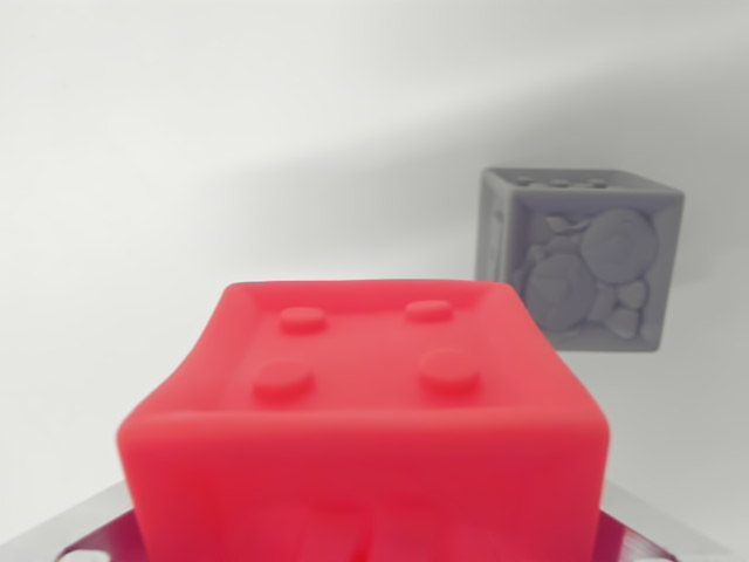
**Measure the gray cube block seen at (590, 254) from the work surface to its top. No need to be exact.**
It stands 5 centimetres high.

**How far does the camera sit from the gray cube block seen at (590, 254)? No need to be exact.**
19 centimetres from the camera.

